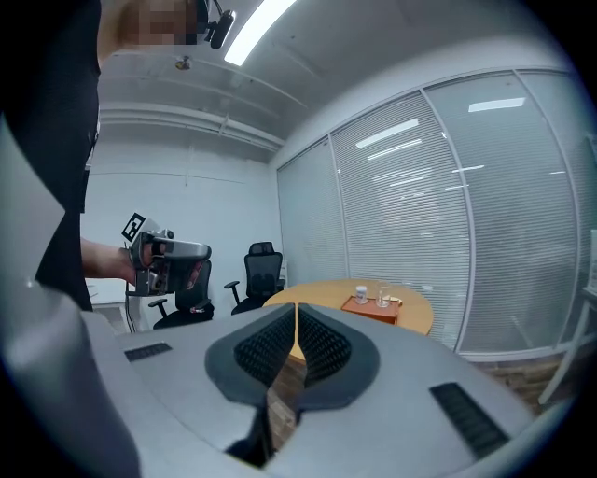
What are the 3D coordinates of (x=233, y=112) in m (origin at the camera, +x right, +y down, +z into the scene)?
(-1.094, -2.049, 1.773)

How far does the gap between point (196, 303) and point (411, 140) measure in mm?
2611

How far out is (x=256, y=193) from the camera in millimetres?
2223

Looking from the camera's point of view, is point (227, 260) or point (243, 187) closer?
point (227, 260)

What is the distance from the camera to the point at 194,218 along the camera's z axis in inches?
63.13

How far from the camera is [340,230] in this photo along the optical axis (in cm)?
146.1

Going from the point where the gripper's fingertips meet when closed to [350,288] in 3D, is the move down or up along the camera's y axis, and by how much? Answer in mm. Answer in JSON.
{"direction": "down", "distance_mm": 354}

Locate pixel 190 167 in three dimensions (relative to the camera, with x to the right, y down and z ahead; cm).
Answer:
(-153.2, -95.4, 158.2)

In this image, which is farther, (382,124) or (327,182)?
(327,182)

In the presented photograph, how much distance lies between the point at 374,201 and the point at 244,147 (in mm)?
2293

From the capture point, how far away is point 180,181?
4.907 feet

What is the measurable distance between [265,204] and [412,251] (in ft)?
6.90

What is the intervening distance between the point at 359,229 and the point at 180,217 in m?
2.13

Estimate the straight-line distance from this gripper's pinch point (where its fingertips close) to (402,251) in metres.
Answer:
1.24

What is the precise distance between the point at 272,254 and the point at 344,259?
0.90 meters

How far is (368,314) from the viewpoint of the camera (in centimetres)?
50.8

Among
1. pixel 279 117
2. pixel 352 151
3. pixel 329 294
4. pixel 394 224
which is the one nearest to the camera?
pixel 329 294

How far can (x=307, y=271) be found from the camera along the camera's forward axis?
1.85 meters

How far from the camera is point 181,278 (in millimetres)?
210

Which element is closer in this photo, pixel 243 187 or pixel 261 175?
pixel 243 187

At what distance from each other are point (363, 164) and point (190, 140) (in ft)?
7.86

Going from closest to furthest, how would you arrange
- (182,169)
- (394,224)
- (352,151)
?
1. (394,224)
2. (352,151)
3. (182,169)

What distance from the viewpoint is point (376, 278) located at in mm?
1167

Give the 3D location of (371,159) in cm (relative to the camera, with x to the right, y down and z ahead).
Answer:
(67.9, -71.0, 113.5)

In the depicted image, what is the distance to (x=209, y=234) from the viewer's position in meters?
1.72

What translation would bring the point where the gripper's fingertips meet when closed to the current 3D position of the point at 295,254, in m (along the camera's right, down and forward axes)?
(-0.049, 0.229, 1.913)

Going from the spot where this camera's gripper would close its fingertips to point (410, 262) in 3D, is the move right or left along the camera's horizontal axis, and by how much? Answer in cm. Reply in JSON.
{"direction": "right", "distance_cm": 91.0}
